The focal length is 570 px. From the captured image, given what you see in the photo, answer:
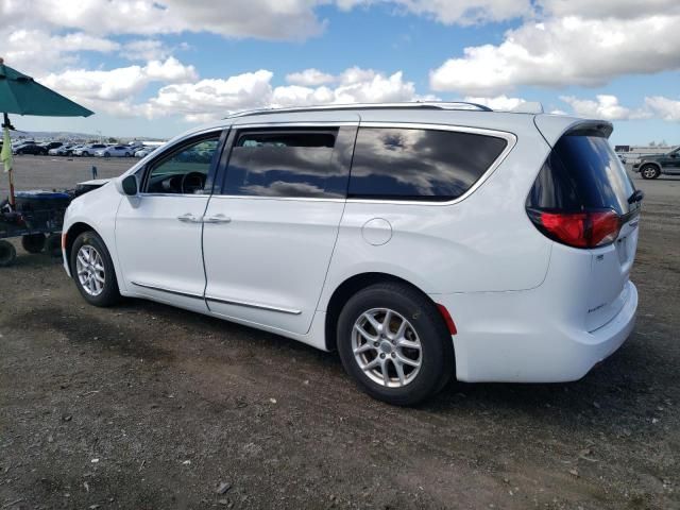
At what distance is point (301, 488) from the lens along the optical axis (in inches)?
111

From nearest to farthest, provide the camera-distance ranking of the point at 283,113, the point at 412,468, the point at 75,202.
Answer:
1. the point at 412,468
2. the point at 283,113
3. the point at 75,202

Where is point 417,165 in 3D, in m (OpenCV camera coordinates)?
(0.47, -0.55, 3.50)

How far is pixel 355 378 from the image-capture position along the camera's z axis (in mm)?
3756

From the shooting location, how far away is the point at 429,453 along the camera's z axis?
10.2 feet

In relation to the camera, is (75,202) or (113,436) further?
(75,202)

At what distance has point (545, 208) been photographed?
3070 mm

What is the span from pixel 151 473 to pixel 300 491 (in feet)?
2.55

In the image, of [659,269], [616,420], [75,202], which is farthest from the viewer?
[659,269]

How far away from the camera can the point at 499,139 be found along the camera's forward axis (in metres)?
3.27

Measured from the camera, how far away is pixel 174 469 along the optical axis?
2947 mm

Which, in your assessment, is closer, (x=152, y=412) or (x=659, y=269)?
(x=152, y=412)

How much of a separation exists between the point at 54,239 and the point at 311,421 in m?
6.07

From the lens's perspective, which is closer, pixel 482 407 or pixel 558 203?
pixel 558 203

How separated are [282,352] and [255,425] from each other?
1.18m

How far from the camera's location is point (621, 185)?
11.8 ft

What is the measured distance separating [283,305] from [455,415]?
54.3 inches

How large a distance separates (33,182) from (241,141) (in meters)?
21.1

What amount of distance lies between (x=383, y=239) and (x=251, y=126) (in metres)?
1.54

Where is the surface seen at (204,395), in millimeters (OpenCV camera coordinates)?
(-891, 926, 3762)

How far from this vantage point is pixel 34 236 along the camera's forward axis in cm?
815

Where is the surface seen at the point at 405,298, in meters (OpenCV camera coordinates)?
(0.39, 0.26, 3.40)

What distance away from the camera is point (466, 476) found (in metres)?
2.91
